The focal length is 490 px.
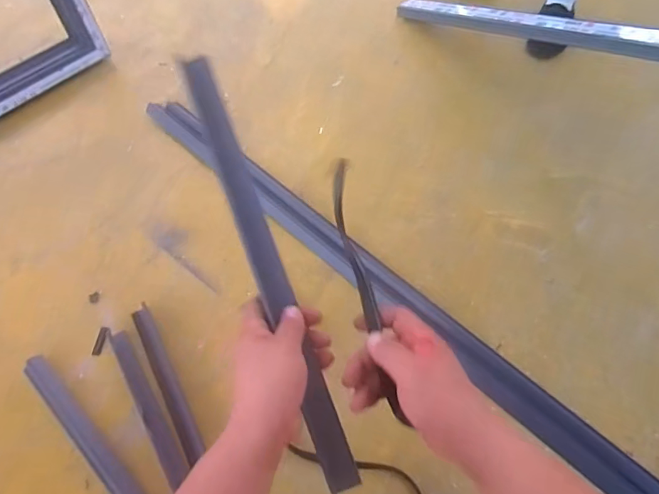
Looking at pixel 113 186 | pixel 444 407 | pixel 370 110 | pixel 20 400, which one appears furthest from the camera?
pixel 370 110

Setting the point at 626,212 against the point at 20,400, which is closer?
the point at 20,400

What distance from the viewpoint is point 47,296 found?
89.8 cm

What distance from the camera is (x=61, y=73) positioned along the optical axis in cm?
116.9

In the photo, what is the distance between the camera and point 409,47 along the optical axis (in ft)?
4.311

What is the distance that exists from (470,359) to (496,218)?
1.073ft

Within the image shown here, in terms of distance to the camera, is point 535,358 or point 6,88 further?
point 6,88

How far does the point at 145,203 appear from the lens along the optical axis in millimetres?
1011

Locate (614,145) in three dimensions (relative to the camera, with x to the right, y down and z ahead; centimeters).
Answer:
(68.4, -24.5, 118.0)

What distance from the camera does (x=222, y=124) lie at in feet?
1.586

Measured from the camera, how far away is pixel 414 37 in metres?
1.341

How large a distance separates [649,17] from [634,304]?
1148mm

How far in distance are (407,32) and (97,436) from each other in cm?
121.2

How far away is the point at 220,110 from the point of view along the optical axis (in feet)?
1.593

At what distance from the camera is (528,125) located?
3.956 feet

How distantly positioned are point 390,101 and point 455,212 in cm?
32.0

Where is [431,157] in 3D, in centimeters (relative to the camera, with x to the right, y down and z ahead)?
(22.8, -20.3, 109.6)

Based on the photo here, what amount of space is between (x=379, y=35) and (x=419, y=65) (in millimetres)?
157

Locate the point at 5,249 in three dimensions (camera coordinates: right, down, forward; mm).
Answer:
(-629, 4, 944)

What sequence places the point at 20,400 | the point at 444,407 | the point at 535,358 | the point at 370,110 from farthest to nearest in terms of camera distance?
1. the point at 370,110
2. the point at 535,358
3. the point at 20,400
4. the point at 444,407

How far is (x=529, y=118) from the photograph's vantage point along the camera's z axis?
4.008ft

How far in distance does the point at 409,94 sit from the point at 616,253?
573mm

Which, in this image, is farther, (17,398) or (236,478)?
(17,398)
